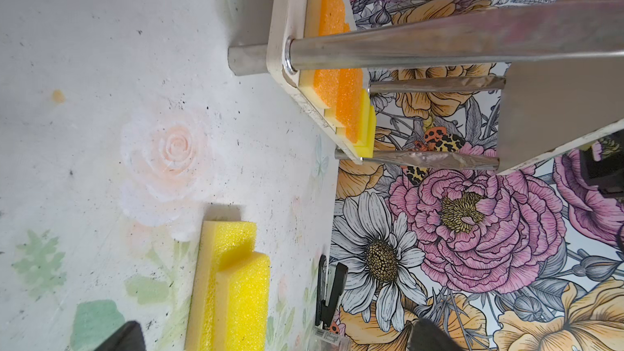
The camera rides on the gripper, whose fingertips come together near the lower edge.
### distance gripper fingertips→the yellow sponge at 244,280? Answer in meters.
About 0.165 meters straight-line.

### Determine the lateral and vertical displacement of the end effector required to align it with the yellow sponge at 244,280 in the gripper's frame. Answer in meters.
It's 0.034 meters left and 0.102 meters down in the gripper's frame.

